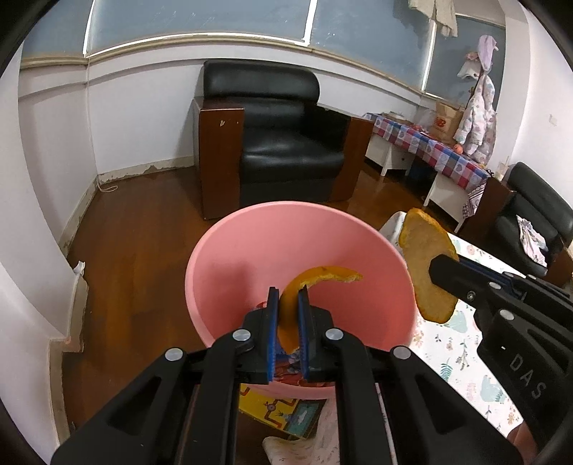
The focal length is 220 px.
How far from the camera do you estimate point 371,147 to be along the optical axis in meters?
1.91

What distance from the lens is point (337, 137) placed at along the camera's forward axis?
3.557ft

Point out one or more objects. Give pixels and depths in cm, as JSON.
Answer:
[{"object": "pink bin", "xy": [251, 250], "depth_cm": 27.8}, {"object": "black armchair", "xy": [276, 143], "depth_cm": 102.5}, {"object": "checked cloth", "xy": [430, 150], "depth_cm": 133.1}, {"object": "colourful box", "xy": [283, 411], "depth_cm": 26.7}]

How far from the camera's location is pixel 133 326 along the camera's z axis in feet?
1.86

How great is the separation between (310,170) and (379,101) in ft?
4.78

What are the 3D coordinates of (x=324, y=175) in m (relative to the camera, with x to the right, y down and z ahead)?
(0.193, -0.315, 1.108)

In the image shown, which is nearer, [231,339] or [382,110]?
[231,339]

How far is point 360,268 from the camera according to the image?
0.878ft

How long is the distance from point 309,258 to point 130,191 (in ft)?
4.58

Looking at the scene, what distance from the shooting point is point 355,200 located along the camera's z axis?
1.42m

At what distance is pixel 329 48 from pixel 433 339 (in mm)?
1904

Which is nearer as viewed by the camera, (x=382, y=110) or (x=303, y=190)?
(x=303, y=190)

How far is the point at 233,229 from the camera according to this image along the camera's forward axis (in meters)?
0.24

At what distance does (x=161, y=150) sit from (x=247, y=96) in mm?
725

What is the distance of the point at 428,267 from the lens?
0.11m

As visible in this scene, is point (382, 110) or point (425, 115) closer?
point (425, 115)

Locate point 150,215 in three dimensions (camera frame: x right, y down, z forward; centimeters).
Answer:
(-72.3, -10.7, 100.6)

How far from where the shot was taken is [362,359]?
2.47 inches
